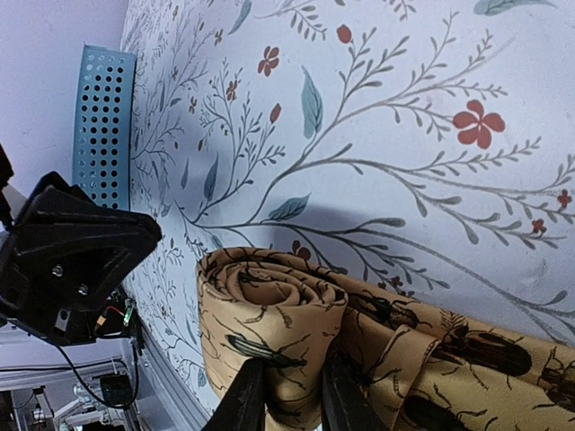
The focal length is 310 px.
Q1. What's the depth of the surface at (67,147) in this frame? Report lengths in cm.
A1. About 54.7 centimeters from the camera.

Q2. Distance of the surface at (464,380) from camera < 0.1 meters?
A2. yes

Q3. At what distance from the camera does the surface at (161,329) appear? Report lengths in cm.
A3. It's 31.9 centimeters away.

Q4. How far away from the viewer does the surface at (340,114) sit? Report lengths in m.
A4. That's 0.108 meters.

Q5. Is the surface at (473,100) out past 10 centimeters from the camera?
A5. no

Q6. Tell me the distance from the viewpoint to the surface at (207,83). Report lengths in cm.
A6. Maybe 18.9 centimeters.

